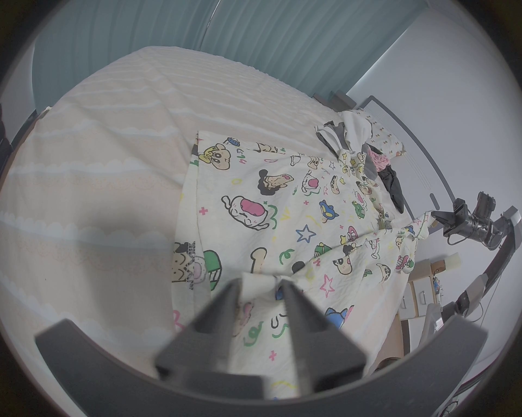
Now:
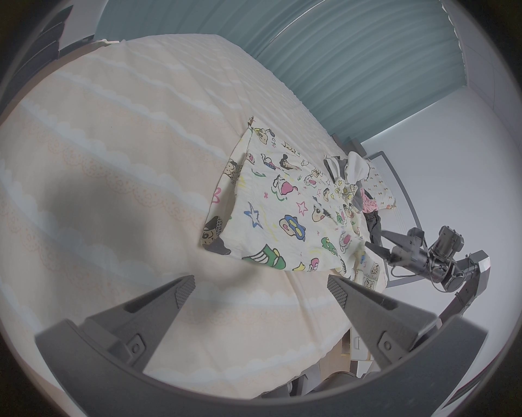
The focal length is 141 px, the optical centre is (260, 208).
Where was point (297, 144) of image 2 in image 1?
[276, 132]
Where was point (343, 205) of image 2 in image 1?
[357, 183]
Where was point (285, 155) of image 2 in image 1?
[262, 172]
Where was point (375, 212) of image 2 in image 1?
[388, 167]
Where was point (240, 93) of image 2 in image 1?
[176, 104]
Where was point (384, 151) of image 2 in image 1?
[373, 94]
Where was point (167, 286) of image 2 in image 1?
on the gripper
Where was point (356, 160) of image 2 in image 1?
[354, 120]
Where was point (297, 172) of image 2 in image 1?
[289, 186]
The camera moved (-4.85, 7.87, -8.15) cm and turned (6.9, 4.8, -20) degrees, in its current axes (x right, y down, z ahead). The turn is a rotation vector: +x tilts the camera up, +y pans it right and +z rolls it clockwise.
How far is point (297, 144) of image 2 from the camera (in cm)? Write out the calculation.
In image 1: (276, 132)
Lens distortion: too large to triangulate
Depth ≈ 39.7 cm
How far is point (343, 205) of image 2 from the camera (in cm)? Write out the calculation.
In image 1: (357, 183)
Lens distortion: too large to triangulate
Depth ≈ 48.0 cm
